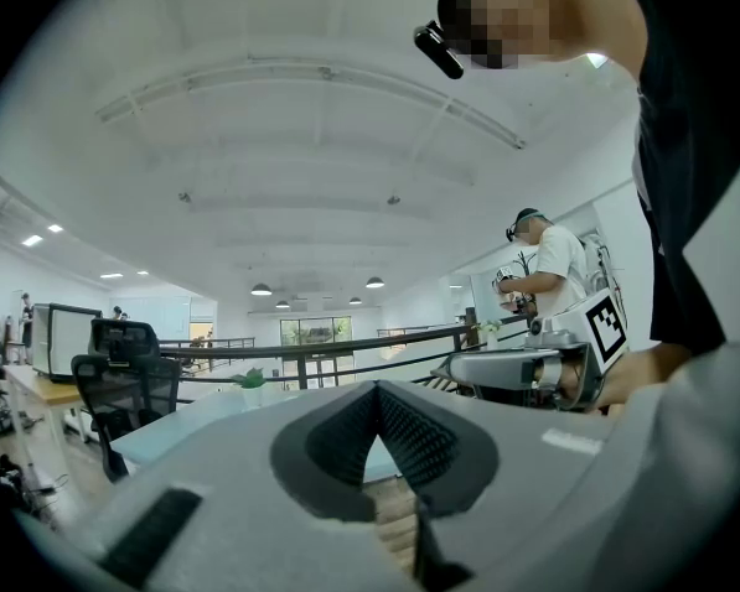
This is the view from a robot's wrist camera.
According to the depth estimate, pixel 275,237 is 4.59 m from the camera.
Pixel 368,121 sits 1.98 m from the camera.
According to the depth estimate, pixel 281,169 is 2.61 m from the camera.
